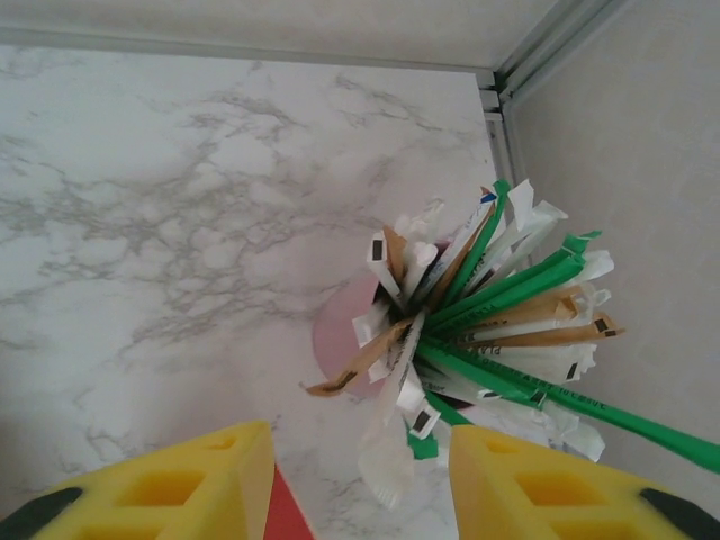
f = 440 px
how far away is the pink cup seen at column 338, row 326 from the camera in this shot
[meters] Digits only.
0.331
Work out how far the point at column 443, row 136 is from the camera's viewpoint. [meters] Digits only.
0.485
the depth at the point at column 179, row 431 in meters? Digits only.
0.356
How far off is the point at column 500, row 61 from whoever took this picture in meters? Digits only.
0.535
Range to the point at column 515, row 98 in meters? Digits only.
0.551
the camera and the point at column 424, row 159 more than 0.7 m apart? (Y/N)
N.
